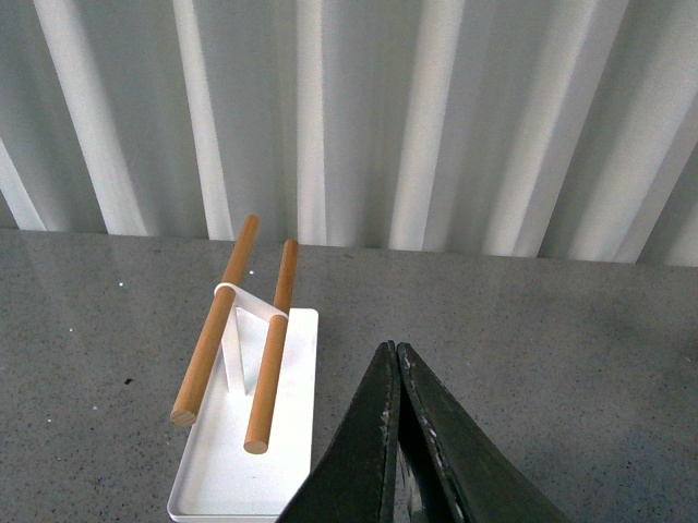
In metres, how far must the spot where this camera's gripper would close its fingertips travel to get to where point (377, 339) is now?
0.413

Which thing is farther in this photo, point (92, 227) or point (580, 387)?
point (92, 227)

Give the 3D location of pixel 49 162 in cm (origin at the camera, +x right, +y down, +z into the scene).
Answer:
(-44.1, -15.5, 63.5)

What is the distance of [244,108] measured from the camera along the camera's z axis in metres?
0.572

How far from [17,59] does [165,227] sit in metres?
0.280

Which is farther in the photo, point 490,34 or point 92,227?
point 92,227

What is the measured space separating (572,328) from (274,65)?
504 millimetres

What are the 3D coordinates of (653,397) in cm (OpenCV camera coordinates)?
(32.4, 13.7, 45.8)

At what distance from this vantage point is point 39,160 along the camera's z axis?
0.623 m

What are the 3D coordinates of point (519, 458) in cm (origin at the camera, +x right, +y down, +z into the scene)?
(15.4, 17.1, 38.8)

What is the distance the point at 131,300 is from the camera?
1.786 feet

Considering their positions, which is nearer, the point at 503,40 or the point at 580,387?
the point at 580,387

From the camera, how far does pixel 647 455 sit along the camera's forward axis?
39.8cm

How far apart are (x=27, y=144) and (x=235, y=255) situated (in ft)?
1.473

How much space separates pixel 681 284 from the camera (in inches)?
25.25

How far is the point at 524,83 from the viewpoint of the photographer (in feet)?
1.851

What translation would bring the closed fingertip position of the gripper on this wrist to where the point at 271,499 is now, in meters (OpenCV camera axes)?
(-0.070, 0.162, 0.241)

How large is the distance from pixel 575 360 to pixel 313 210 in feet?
1.297

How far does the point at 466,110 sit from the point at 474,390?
35.3 centimetres

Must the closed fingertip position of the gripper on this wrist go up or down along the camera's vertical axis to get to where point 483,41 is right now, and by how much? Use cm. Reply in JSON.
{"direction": "up", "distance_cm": 29.4}

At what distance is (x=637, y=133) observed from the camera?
57.6cm

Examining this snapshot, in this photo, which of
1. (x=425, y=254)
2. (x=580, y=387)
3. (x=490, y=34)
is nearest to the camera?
(x=580, y=387)

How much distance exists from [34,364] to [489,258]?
23.71 inches

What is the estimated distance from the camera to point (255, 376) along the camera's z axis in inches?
17.38

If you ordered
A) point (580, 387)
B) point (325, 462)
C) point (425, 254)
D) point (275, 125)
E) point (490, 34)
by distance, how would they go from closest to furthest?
point (325, 462) < point (580, 387) < point (490, 34) < point (275, 125) < point (425, 254)

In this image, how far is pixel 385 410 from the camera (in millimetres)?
75

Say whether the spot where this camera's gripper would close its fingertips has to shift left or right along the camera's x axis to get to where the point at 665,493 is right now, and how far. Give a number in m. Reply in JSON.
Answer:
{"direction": "right", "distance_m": 0.262}
